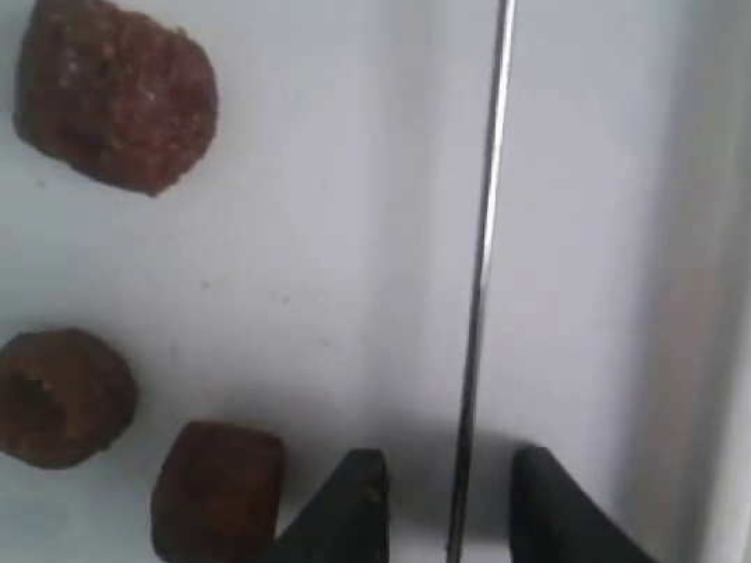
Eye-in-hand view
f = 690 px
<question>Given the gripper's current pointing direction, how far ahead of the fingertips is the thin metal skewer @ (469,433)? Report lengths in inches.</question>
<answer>Roughly 0.2 inches ahead of the tips.</answer>
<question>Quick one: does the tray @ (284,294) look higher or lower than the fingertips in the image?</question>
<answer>In the image, the tray @ (284,294) appears higher than the fingertips.</answer>
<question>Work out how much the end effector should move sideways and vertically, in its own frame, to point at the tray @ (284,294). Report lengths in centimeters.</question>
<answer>Move 2.9 centimeters left and 3.4 centimeters up.</answer>
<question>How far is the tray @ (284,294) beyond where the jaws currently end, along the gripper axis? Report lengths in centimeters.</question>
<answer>About 1.3 centimeters.</answer>
